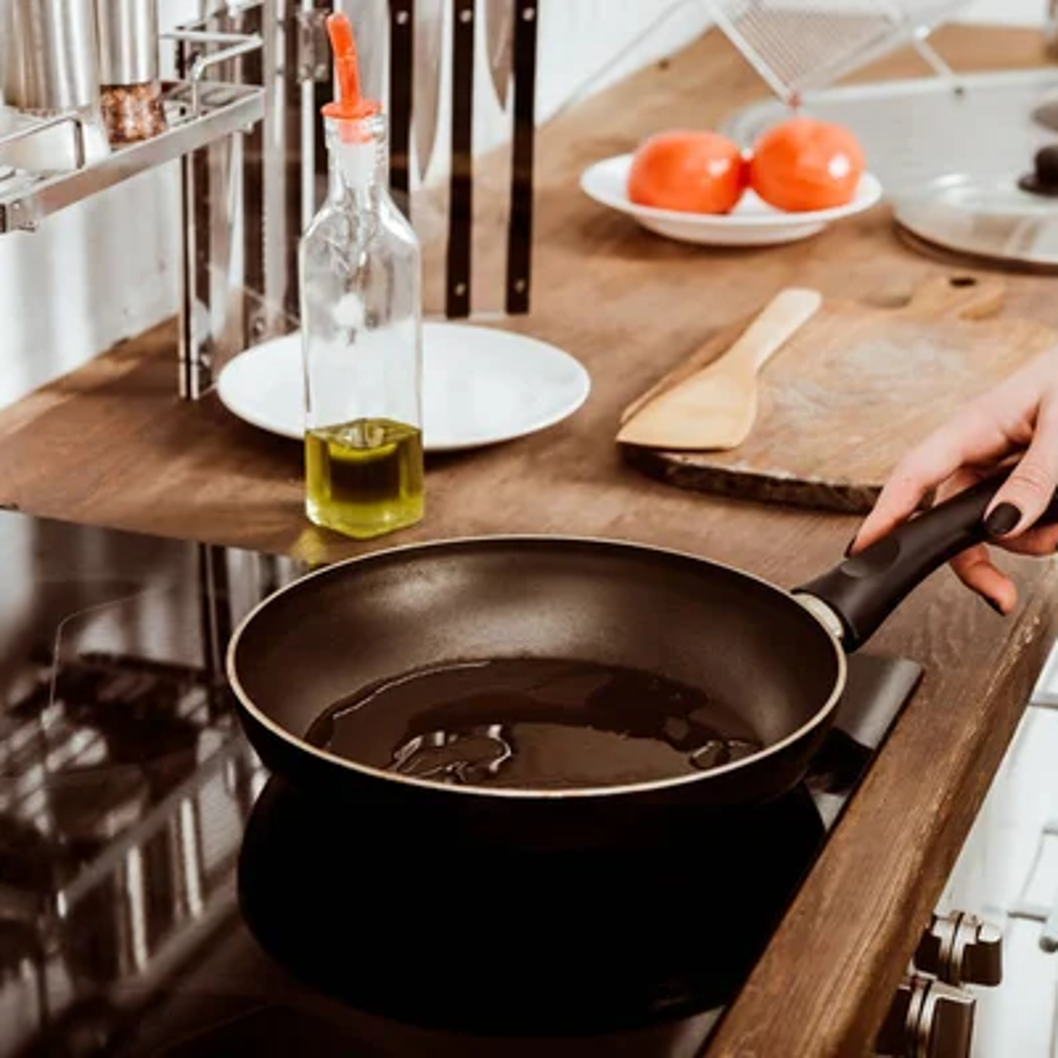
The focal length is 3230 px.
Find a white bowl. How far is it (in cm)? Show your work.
Position in the image: (723, 226)
Edge pixels: (583, 189), (871, 207)
Size in pixels = √((871 - 583)² + (207 - 189)²) = 289 px
Real size ≈ 19.2 cm
Depth = focal length × real size / size in pixels = 3230 × 19.2 / 289 = 214.6 cm
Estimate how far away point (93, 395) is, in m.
1.858
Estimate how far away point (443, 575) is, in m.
1.551
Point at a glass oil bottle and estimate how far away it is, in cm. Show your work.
Position in the image: (358, 334)
Edge pixels: (337, 17), (368, 535)
Size in pixels = √((368 - 337)² + (535 - 17)²) = 519 px
Real size ≈ 27.2 cm
Depth = focal length × real size / size in pixels = 3230 × 27.2 / 519 = 169.3 cm
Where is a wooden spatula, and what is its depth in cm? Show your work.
Position in the image: (720, 387)
Edge pixels: (638, 445), (821, 294)
Size in pixels = √((821 - 638)² + (445 - 294)²) = 237 px
Real size ≈ 13.2 cm
Depth = focal length × real size / size in pixels = 3230 × 13.2 / 237 = 179.9 cm
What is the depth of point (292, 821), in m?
1.431
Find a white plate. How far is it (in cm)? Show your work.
Position in the image: (450, 387)
Edge pixels: (218, 387), (591, 384)
Size in pixels = √((591 - 218)² + (387 - 384)²) = 373 px
Real size ≈ 21.4 cm
Depth = focal length × real size / size in pixels = 3230 × 21.4 / 373 = 185.3 cm
